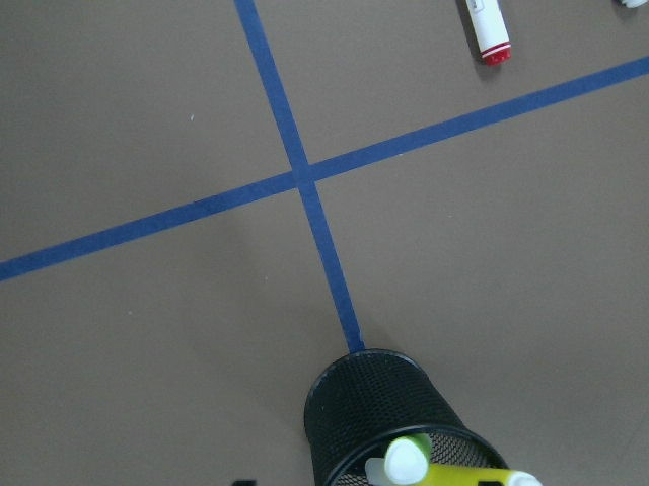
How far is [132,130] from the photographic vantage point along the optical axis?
0.835ft

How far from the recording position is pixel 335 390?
260mm

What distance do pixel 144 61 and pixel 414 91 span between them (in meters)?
0.149

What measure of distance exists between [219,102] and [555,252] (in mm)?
219

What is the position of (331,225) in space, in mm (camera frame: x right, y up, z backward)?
(4, 9, -272)

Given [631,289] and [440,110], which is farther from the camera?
[631,289]

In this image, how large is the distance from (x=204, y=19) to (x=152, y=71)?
39mm

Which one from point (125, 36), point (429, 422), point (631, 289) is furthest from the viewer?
point (631, 289)

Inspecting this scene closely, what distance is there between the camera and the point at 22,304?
261 mm

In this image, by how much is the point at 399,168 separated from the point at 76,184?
18.0cm

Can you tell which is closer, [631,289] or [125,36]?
[125,36]

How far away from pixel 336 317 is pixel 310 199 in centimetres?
7.2

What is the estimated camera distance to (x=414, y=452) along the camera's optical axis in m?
0.179

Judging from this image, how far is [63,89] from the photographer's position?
24.8 cm

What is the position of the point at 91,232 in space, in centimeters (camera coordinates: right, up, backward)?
(-12.9, 0.5, -25.9)

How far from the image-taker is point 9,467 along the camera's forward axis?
10.70 inches

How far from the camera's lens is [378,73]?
264 mm

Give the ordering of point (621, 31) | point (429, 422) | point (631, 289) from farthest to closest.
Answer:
point (631, 289) → point (621, 31) → point (429, 422)

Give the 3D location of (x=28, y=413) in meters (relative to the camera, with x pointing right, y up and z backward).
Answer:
(-0.171, -0.100, -0.269)

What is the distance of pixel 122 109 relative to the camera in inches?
9.95

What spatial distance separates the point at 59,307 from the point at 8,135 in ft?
0.318

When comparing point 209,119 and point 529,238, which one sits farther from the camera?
point 529,238

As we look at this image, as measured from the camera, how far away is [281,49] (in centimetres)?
25.7
